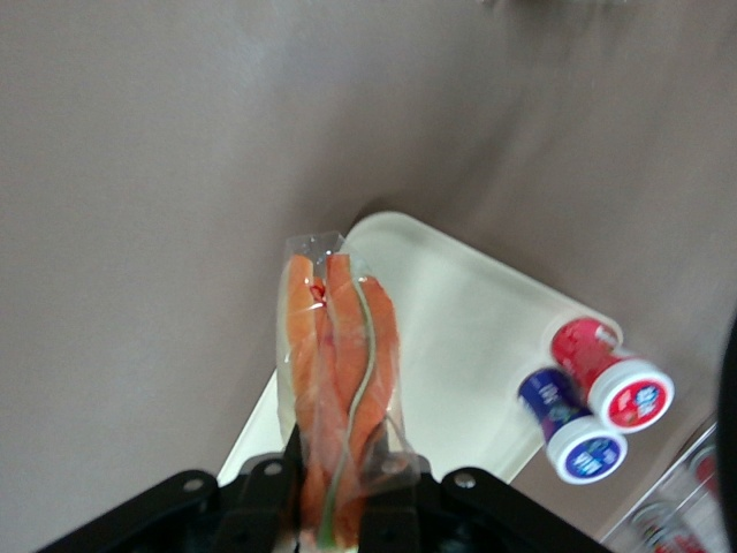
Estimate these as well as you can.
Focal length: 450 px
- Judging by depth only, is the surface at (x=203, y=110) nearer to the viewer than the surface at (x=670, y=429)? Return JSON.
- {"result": true}
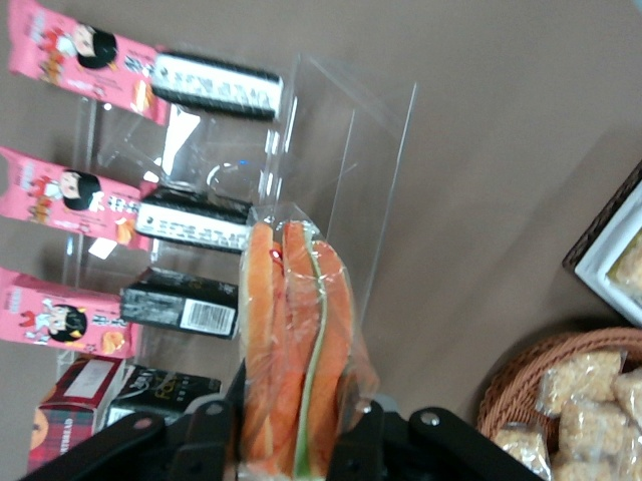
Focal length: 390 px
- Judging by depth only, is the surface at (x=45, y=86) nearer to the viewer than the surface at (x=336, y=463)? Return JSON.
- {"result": false}
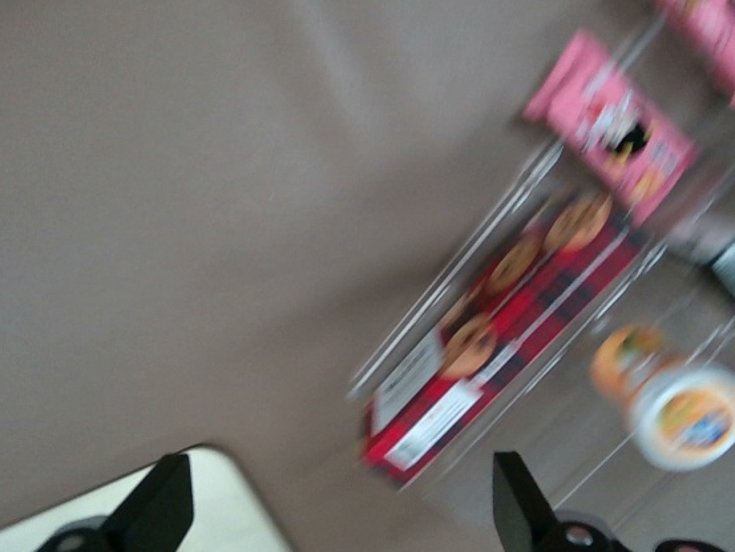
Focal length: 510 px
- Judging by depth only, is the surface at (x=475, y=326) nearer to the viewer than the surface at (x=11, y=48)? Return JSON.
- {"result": true}
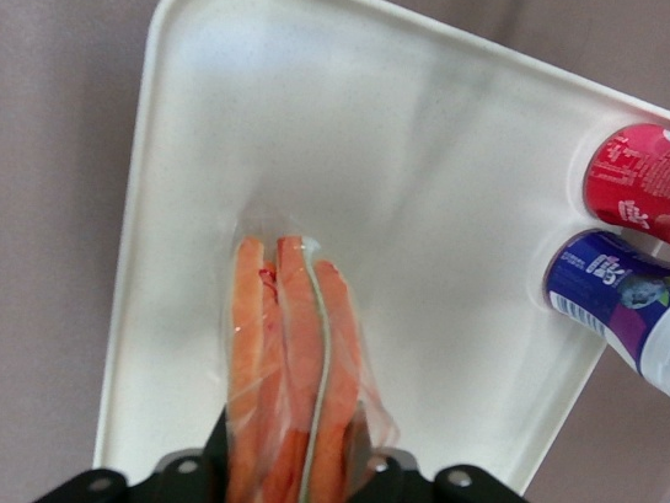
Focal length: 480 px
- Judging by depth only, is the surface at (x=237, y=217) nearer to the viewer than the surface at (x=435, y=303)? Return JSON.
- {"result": true}
